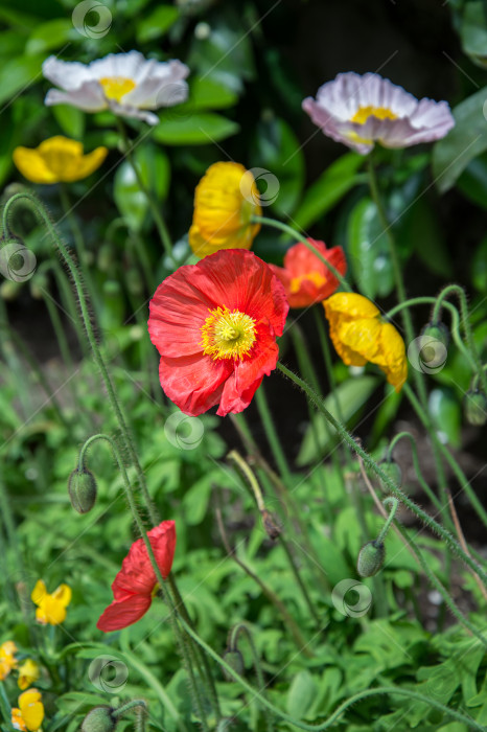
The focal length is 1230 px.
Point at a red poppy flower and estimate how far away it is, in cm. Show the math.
Position in the image: (217, 330)
Endpoints: (192, 414), (240, 249)
Size in pixels = sqrt((240 - 192)**2 + (414 - 249)**2) = 172 px
Real size ~ 6.6 cm
Distance from the camera = focal length * real size / size in pixels = 1230 * 6.6 / 172 = 47.2 cm
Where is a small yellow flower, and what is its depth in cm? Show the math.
Position in the image: (366, 336)
Endpoints: (329, 297), (404, 381)
Size in pixels = sqrt((404 - 329)**2 + (381 - 297)**2) = 113 px
Real size ~ 4.6 cm
Distance from the camera = focal length * real size / size in pixels = 1230 * 4.6 / 113 = 50.1 cm
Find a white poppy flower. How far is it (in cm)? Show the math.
Position in the image: (376, 113)
Endpoints: (303, 103), (453, 124)
Size in pixels = sqrt((453 - 303)**2 + (124 - 103)**2) = 151 px
Real size ~ 7.2 cm
Distance from the camera = focal length * real size / size in pixels = 1230 * 7.2 / 151 = 58.6 cm
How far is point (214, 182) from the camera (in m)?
0.571
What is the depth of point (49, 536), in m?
0.735
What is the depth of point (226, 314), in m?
0.474
